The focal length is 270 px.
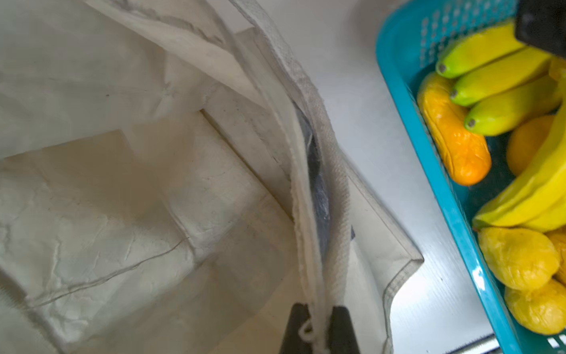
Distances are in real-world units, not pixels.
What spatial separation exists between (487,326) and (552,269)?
126 millimetres

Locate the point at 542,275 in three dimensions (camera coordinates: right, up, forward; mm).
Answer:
(229, -81, 206)

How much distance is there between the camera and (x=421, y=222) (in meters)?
0.310

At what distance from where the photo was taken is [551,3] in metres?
0.067

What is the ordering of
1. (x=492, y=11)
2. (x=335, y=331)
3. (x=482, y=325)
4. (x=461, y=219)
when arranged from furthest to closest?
(x=482, y=325) > (x=492, y=11) > (x=461, y=219) > (x=335, y=331)

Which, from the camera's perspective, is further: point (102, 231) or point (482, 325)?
point (482, 325)

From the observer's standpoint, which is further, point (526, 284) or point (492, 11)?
point (492, 11)

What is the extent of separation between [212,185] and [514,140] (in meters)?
0.337

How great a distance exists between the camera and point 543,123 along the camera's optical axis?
0.733 ft

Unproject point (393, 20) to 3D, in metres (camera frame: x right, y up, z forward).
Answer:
(0.096, 0.126, 0.215)

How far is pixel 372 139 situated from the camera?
1.062 ft

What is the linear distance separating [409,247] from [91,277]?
31.1 cm

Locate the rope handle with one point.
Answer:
(336, 248)

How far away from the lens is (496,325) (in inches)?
7.86

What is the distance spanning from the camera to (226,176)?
0.350 metres

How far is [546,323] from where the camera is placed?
22.5 centimetres

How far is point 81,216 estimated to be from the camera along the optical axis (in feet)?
0.787

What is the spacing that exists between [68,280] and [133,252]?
0.045m
